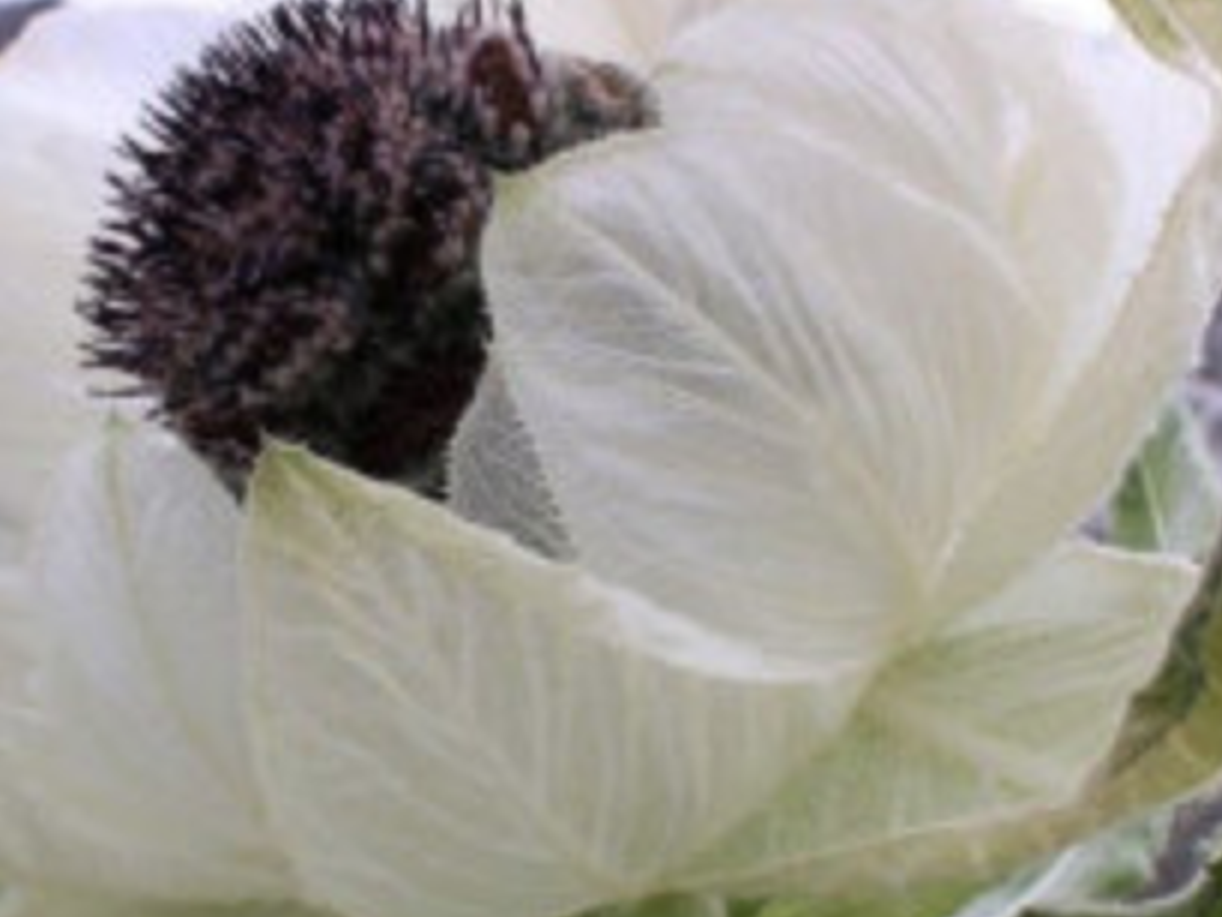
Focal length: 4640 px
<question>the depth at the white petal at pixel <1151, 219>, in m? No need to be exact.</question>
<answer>About 0.37m.</answer>
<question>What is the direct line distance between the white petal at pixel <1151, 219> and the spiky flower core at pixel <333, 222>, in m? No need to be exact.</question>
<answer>About 0.07m.</answer>
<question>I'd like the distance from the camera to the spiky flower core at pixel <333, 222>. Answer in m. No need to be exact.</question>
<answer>About 0.40m.</answer>
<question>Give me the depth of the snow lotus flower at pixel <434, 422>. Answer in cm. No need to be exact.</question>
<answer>About 40cm.</answer>
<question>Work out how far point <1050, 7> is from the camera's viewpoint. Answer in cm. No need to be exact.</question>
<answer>About 37cm.</answer>
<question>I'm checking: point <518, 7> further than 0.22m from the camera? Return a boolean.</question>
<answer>True</answer>
